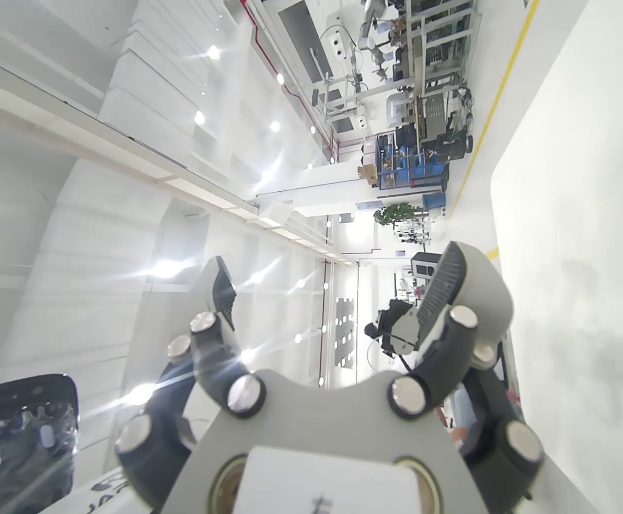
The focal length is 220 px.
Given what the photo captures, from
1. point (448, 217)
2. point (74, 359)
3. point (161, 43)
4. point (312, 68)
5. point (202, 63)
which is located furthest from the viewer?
point (312, 68)

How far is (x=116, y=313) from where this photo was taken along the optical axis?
3.58 meters

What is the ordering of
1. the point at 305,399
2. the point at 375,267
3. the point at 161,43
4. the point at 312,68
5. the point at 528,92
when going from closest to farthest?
the point at 305,399, the point at 528,92, the point at 161,43, the point at 312,68, the point at 375,267

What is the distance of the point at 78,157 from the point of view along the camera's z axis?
338.3 centimetres

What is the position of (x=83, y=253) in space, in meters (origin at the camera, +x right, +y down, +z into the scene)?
(-3.842, 0.201, 3.382)

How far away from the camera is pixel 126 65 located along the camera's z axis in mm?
3264

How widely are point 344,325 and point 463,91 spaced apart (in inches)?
274.45

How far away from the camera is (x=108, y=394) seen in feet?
11.09

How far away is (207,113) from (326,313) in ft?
21.65

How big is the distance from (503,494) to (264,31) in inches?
293.36

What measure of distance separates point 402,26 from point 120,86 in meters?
4.21

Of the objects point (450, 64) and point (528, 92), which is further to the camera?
point (450, 64)

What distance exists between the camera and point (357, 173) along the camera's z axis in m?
5.68

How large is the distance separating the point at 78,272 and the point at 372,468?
5.07 m

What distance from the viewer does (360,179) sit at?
234.52 inches

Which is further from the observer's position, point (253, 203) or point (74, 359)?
point (253, 203)

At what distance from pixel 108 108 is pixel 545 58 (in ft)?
16.59

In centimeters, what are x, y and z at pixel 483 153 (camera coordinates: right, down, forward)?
(195.5, -111.2, 276.9)

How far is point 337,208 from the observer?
21.216 feet

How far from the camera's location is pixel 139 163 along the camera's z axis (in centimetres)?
365.1

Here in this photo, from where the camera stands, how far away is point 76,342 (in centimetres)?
319.2

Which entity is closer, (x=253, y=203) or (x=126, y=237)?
(x=126, y=237)

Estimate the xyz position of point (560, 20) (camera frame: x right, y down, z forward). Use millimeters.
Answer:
(1396, -1333, 1288)
